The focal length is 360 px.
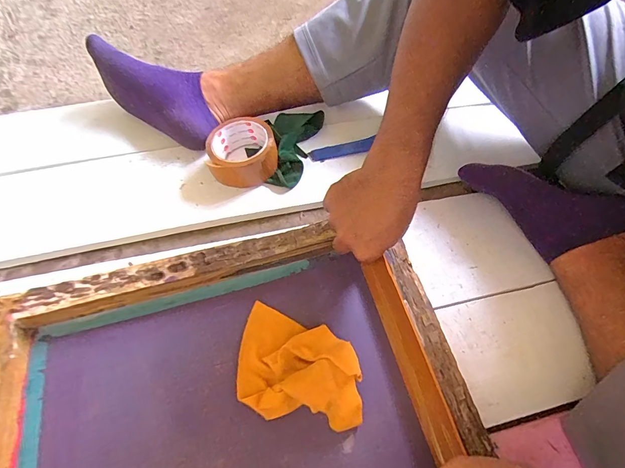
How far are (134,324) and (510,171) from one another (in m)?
0.505

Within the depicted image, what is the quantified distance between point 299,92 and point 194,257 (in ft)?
0.967

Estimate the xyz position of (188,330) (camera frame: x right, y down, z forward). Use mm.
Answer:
(-137, 108, 424)

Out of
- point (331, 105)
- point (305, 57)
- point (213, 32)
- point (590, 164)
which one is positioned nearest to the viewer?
point (590, 164)

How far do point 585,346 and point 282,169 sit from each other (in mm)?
441

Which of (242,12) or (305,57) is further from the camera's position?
(242,12)

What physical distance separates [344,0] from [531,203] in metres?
0.386

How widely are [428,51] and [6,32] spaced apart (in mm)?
819

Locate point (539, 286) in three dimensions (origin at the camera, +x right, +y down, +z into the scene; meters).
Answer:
(0.297, 0.069, 0.441)

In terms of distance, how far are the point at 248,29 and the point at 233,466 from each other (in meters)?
0.753

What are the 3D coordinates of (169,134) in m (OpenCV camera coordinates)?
(-0.211, -0.151, 0.548)

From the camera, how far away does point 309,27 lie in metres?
0.499

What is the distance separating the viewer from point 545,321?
16.57 inches

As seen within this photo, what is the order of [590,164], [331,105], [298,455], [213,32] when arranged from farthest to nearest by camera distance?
[213,32]
[331,105]
[590,164]
[298,455]

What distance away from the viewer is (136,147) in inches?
21.89

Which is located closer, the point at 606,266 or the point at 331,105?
the point at 606,266

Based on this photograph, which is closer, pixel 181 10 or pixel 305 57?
pixel 305 57

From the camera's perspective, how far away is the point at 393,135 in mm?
338

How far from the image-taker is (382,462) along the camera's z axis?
1.166ft

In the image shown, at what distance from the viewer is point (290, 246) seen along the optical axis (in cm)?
43.4

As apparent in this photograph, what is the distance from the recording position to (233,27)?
28.71 inches

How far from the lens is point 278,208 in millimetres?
513

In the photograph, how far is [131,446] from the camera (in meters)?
0.377
